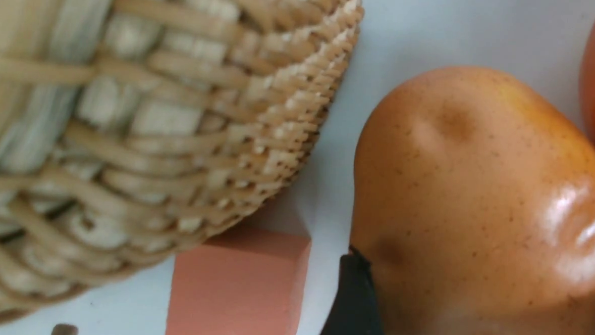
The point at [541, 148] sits 0.095m from the camera.
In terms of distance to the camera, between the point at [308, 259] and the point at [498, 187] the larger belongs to the point at [308, 259].
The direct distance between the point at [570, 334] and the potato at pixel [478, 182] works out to 0.036m.
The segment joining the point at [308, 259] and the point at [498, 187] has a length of 0.076m.
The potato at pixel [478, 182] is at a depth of 0.095m.
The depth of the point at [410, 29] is 0.152m.
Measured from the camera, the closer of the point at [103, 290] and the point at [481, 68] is the point at [481, 68].
